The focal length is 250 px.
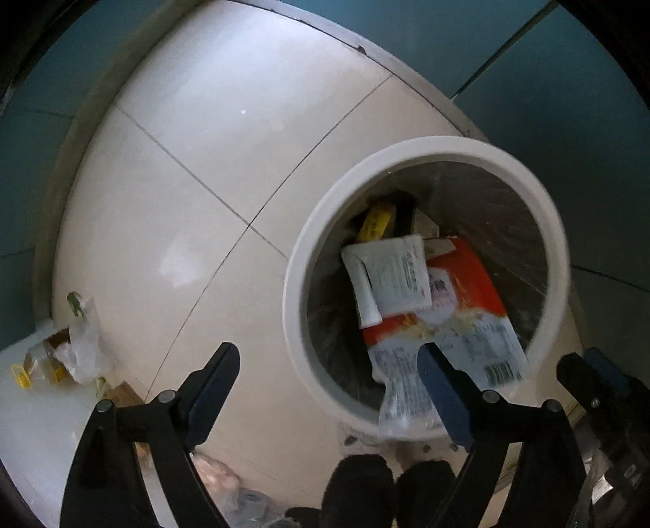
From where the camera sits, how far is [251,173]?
0.384m

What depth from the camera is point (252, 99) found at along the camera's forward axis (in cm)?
35.4

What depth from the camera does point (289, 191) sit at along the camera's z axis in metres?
0.386

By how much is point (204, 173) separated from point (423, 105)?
407 millimetres

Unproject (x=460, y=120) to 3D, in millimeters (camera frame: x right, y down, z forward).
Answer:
(210, -238, 288)

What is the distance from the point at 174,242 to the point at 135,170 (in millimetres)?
207

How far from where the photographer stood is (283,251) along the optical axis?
0.404 m

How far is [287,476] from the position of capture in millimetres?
497

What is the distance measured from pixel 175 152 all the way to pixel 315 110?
0.283m

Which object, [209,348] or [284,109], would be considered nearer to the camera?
[284,109]

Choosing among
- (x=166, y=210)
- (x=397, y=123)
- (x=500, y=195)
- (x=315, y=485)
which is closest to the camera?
(x=500, y=195)

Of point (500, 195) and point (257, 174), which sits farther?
point (257, 174)

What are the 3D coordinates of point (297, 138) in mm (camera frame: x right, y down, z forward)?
(-45, -225, 366)

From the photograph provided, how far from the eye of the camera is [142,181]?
0.394 m

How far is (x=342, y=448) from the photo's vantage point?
0.453 m

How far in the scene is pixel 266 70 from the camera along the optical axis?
1.106 ft

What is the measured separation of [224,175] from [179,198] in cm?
10.5

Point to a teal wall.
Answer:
(549,61)
